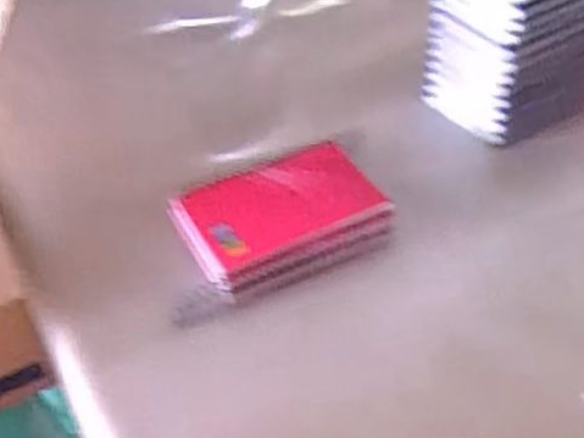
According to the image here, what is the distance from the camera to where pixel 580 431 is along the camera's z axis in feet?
1.264

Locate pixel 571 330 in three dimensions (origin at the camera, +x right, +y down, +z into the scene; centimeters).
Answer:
(17.8, 7.1, 42.8)

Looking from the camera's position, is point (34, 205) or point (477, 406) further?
point (34, 205)

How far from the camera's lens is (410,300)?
0.454m

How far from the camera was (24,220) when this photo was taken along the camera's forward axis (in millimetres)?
488

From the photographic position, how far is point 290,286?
45.5cm

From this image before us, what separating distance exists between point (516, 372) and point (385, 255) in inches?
4.57

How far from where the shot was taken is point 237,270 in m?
0.442

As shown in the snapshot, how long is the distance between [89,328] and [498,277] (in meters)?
0.265

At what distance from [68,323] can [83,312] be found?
0.46 inches

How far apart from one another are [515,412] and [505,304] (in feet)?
0.240

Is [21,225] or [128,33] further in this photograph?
[128,33]

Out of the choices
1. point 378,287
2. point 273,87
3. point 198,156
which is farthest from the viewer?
point 273,87

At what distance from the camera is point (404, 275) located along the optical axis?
465 millimetres

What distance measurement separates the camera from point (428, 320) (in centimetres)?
44.6

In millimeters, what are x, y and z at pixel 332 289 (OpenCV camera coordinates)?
(27, 47, 457)

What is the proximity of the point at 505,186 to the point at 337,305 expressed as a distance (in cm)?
17.3

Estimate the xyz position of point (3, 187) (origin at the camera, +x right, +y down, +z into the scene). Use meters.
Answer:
(-0.202, -0.022, 0.503)

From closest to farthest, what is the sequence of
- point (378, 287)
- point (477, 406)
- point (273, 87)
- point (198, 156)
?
point (477, 406)
point (378, 287)
point (198, 156)
point (273, 87)

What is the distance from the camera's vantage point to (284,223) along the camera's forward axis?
0.502m

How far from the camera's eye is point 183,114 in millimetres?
663

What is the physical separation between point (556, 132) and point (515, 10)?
128 millimetres

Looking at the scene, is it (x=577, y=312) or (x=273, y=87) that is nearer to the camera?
(x=577, y=312)
